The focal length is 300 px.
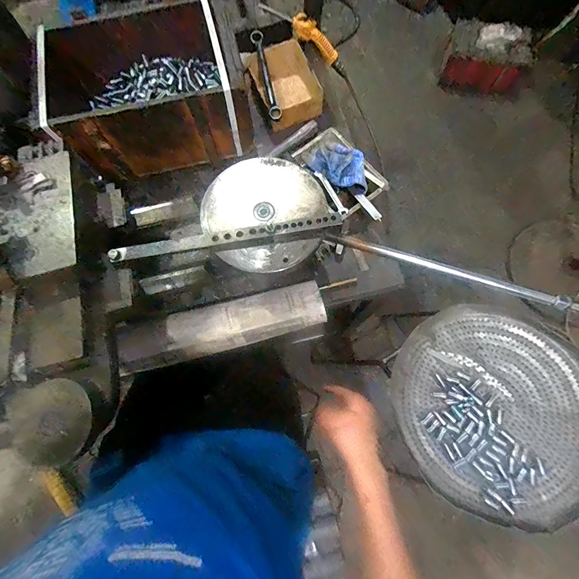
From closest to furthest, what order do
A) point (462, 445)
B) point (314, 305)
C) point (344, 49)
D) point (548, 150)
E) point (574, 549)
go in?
1. point (314, 305)
2. point (462, 445)
3. point (574, 549)
4. point (548, 150)
5. point (344, 49)

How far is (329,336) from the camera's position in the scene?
0.648 m

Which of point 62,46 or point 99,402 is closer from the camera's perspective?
point 99,402

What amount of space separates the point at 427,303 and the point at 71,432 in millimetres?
631

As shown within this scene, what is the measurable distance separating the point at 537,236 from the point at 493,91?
0.830m

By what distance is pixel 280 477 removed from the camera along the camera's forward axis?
17.99 inches

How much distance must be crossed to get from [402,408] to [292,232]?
41.9 cm

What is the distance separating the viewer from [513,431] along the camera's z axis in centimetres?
59.1

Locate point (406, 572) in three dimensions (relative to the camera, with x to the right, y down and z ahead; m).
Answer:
(0.417, 1.011, 1.078)

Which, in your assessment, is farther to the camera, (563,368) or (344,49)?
(344,49)

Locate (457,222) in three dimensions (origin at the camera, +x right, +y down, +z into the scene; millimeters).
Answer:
(786, -313, 1415)

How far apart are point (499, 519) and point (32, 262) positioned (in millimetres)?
851

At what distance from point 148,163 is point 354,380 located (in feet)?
1.983

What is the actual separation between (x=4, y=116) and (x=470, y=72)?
1.904 metres

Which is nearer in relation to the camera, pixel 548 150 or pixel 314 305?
pixel 314 305

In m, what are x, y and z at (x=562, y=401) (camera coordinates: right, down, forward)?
(0.534, 0.219, 0.590)

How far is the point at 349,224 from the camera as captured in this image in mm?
592

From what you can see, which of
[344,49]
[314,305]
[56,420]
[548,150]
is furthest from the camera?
[344,49]

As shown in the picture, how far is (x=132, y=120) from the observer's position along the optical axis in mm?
505

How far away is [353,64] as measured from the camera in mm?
1802

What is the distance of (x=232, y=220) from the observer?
44.7 centimetres

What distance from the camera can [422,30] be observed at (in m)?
1.812

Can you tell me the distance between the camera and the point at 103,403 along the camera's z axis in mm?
386
